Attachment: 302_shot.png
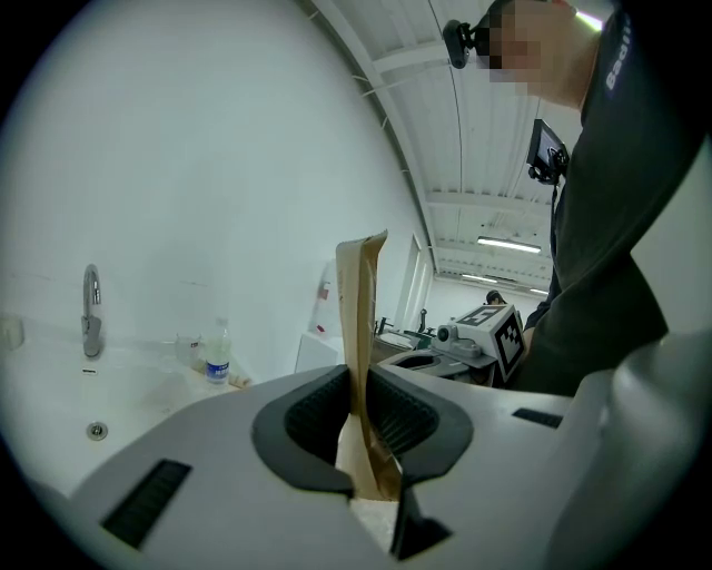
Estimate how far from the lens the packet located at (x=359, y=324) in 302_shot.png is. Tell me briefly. Approximately 10.2 cm.
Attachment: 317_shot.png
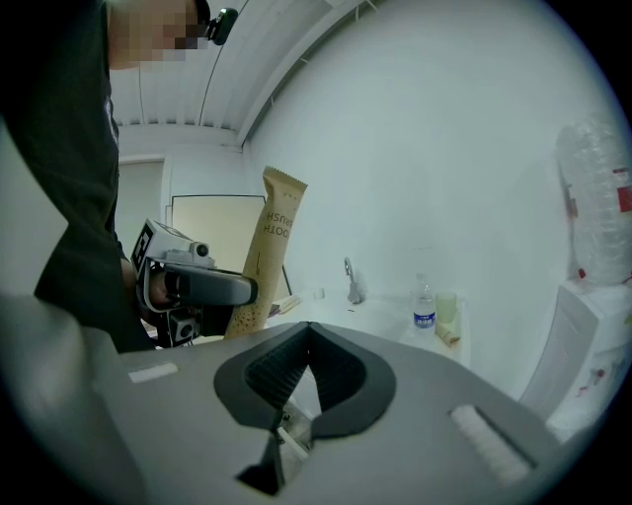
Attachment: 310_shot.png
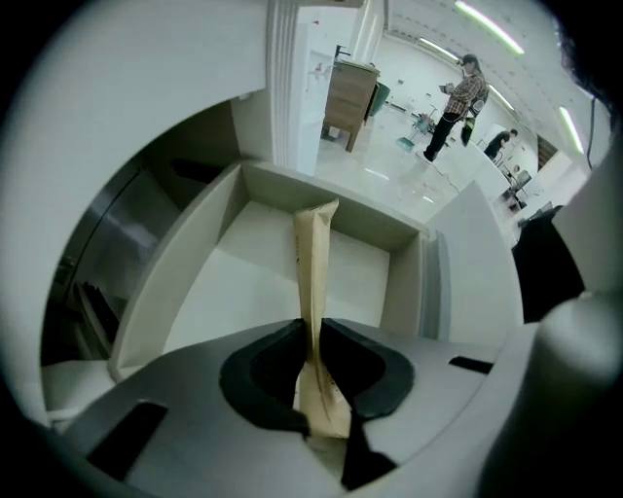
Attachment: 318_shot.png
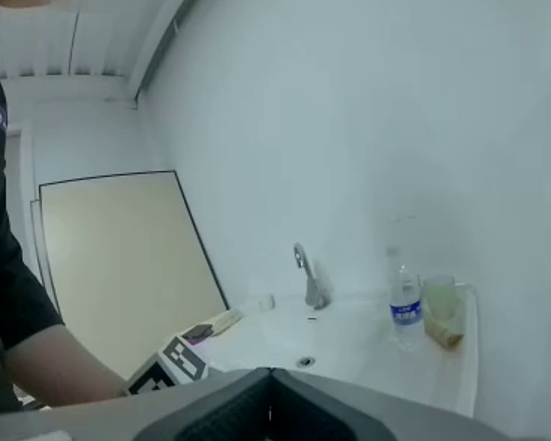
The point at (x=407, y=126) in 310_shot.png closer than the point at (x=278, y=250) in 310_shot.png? no
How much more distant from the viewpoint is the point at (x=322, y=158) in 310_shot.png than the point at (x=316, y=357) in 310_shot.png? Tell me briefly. By about 102.5 cm.
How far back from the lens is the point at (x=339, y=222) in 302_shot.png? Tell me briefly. 104.4 cm, roughly.
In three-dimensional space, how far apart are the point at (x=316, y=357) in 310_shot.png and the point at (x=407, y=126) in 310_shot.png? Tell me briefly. approx 393.3 cm
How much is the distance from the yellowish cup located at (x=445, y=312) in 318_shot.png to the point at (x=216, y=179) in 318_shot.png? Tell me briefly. Estimated: 118.0 cm.
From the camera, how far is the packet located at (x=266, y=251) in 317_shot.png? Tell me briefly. About 12.6 cm.
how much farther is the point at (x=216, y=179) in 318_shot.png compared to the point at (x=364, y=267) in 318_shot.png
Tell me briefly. Approximately 51.5 cm.
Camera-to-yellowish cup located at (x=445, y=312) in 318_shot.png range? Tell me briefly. 44.4 cm.
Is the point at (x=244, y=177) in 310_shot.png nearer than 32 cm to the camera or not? yes
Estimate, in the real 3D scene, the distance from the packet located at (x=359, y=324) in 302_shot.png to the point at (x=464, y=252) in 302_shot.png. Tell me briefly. Somewhere around 424.9 cm.
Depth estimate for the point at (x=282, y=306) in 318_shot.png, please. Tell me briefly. The point at (x=282, y=306) in 318_shot.png sits about 97.4 cm away.
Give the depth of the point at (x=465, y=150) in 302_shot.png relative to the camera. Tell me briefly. Estimated at 135.8 cm.
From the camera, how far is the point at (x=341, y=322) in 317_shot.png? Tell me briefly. It's about 68.3 cm away.
